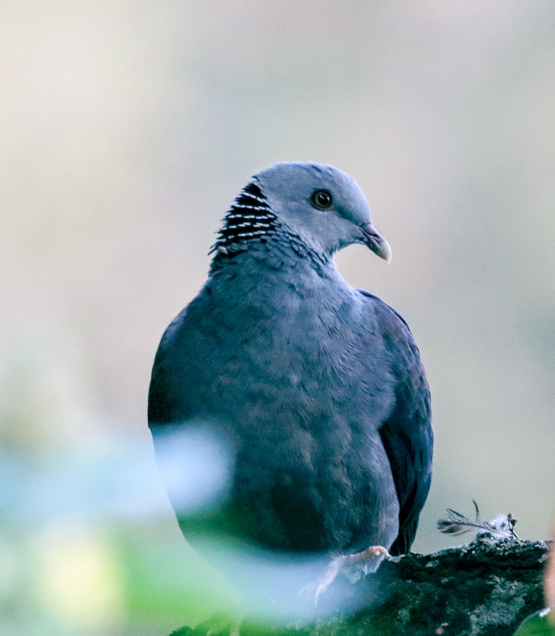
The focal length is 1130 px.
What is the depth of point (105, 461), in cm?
34.8
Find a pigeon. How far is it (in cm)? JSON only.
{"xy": [294, 382], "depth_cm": 60.0}
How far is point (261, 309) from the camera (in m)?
0.61
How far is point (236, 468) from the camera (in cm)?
60.0
